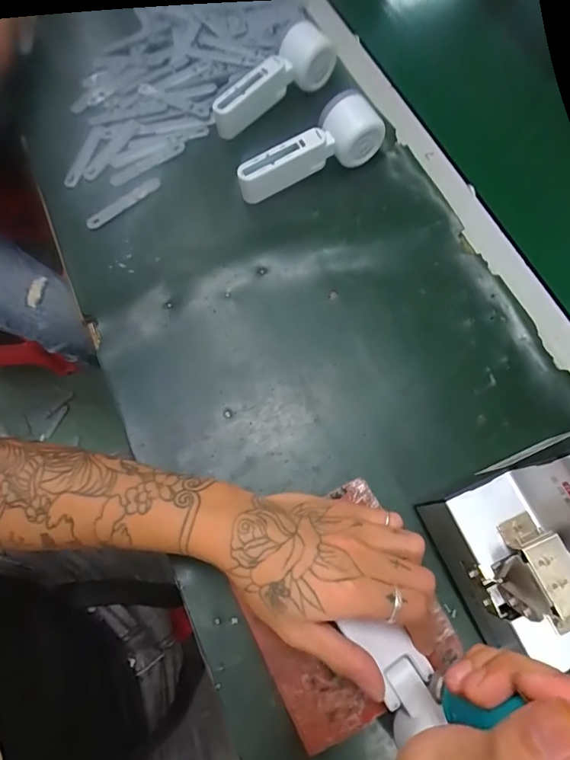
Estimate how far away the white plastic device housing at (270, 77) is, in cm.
51.6
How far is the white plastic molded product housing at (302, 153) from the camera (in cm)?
46.7
